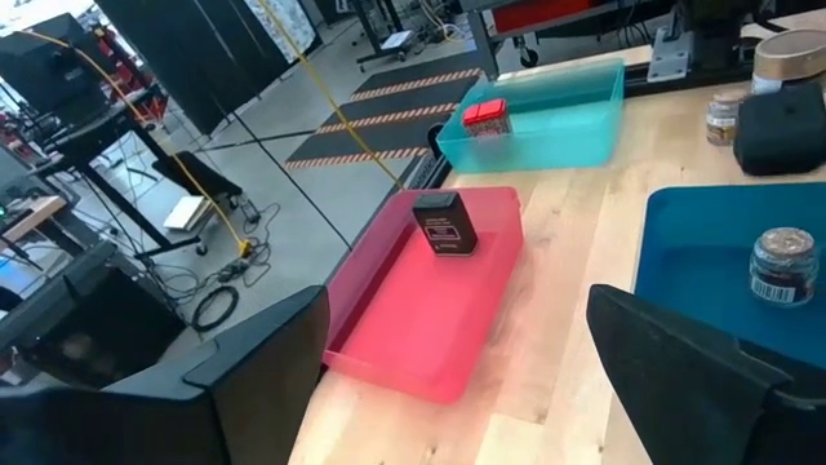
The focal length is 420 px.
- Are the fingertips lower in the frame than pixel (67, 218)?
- Yes.
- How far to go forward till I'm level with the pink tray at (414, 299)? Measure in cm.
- Estimated 36.1 centimetres.
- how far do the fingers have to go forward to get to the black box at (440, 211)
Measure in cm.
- Looks like 38.2 centimetres.
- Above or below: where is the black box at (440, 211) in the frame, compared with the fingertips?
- The black box at (440, 211) appears above the fingertips in the frame.
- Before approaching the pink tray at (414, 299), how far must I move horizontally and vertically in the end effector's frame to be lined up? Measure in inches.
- Move the gripper 0.5 inches left and 7.6 inches down.
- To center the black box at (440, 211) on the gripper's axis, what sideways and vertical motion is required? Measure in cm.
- To center the black box at (440, 211) on the tool axis, the gripper moves 1.7 centimetres right and 8.6 centimetres down.
